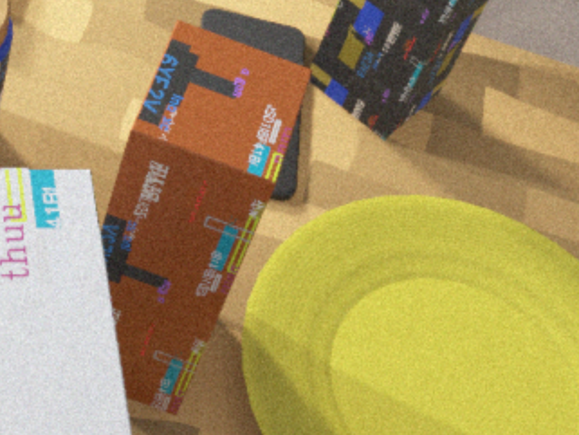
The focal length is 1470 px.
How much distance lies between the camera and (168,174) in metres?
0.66

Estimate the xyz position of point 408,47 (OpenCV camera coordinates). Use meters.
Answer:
(0.074, -0.105, 0.916)

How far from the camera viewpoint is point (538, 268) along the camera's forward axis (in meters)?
0.93

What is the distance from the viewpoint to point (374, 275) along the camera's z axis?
2.937ft

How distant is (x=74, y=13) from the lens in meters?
0.97

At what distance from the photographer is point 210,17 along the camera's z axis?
0.99m

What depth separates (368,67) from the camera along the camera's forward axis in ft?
3.10

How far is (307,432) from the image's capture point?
2.656 feet

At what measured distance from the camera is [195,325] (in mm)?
739

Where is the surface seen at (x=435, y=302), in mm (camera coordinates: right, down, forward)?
(89, 52, 899)

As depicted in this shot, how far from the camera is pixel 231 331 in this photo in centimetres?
85.0
